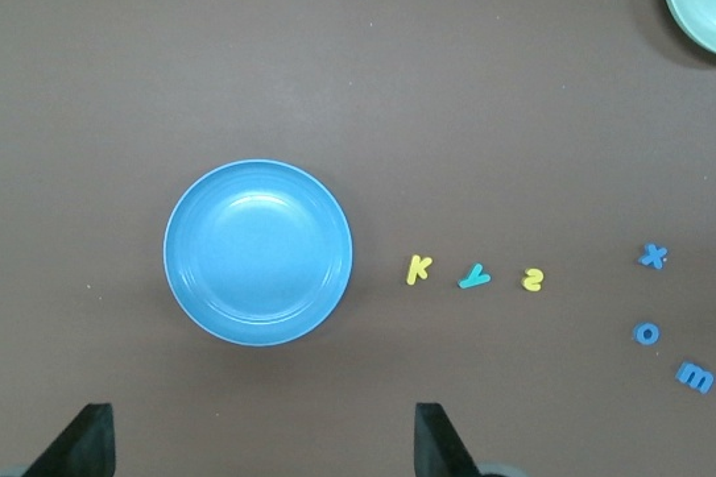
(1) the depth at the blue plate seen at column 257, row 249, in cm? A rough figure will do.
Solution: approximately 55 cm
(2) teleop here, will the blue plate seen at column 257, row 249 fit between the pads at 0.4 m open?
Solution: yes
